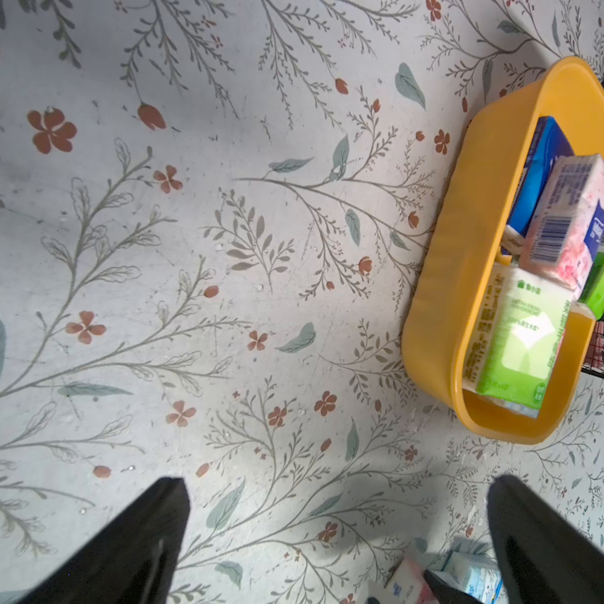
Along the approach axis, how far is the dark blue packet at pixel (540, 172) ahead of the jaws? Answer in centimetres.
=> Approx. 16.8cm.
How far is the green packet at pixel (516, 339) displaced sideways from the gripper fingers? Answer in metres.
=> It comes to 0.104m right.
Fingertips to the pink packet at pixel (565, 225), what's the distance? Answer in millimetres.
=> About 201mm straight-line.
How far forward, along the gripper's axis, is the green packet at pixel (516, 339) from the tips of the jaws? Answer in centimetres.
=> Looks like 9.9cm.
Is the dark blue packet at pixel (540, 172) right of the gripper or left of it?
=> My answer: right.
